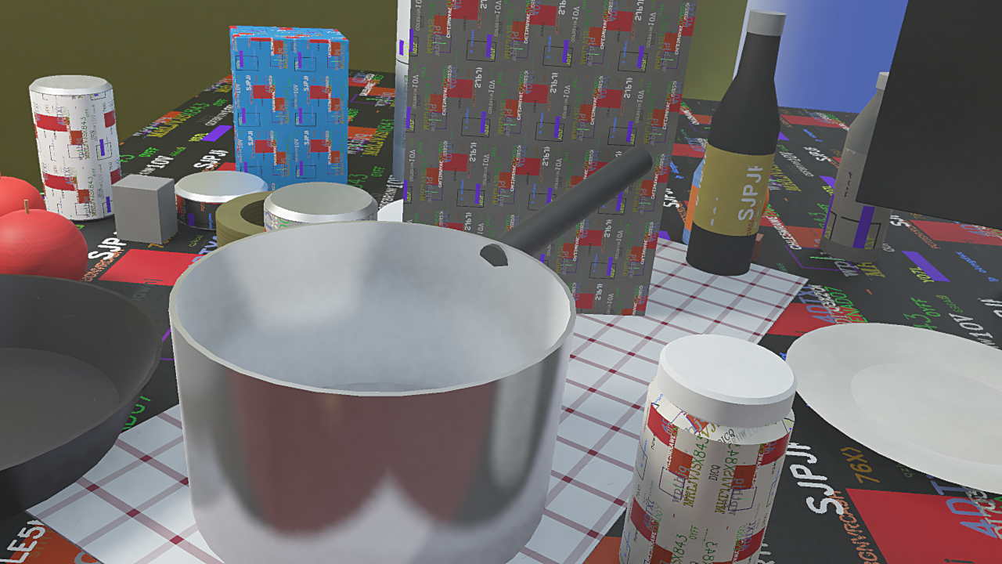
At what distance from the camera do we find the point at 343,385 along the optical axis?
55.7 cm

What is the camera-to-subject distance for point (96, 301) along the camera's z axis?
56.2cm

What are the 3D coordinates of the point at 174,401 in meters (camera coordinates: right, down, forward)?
(-0.203, 0.074, 0.534)

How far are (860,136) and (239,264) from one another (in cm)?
60.8

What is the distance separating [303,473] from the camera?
0.363 metres

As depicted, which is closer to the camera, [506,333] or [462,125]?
[506,333]

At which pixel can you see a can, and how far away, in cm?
[210,194], 77.7 cm

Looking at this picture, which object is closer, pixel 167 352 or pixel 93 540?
pixel 93 540

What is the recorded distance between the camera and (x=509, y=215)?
652 mm

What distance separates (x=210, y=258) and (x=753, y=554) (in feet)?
1.018

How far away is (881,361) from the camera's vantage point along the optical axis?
65.3cm

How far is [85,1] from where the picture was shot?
2665mm

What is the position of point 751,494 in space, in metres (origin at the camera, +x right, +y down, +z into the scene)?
(0.109, 0.093, 0.374)

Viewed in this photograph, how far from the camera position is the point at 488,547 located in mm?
408

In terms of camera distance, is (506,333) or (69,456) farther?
(506,333)

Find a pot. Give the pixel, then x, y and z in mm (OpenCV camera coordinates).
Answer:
[378,335], at (-79, 34, 551)

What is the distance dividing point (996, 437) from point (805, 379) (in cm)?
12.4

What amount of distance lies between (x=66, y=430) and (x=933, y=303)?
704mm

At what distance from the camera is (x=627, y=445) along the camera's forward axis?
1.736 feet
